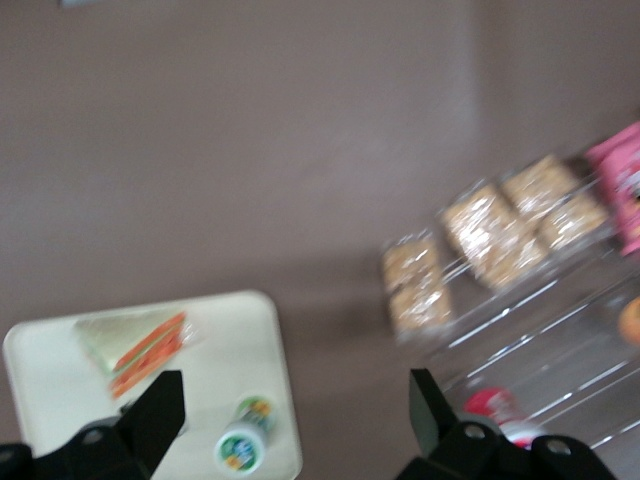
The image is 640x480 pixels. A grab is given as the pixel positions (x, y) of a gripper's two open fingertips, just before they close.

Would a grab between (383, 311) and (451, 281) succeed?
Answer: Yes

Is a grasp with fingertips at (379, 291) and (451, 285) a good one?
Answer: Yes

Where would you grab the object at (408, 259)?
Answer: [[379, 287], [449, 277]]

